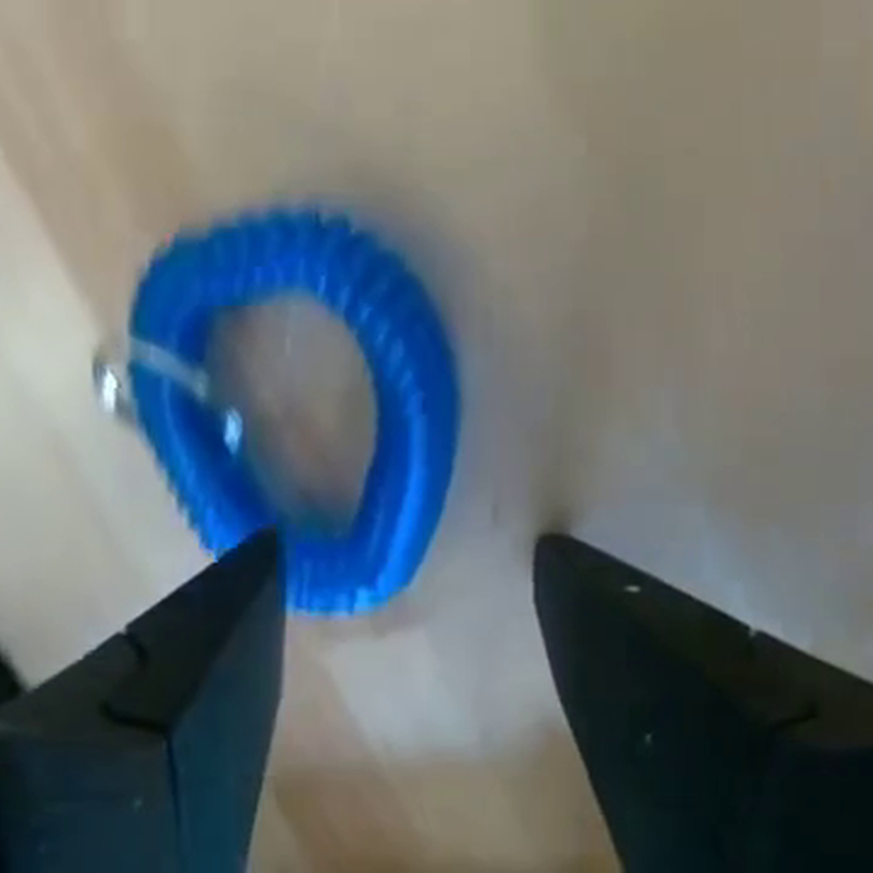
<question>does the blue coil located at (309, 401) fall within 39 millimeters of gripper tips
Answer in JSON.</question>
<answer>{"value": true}</answer>
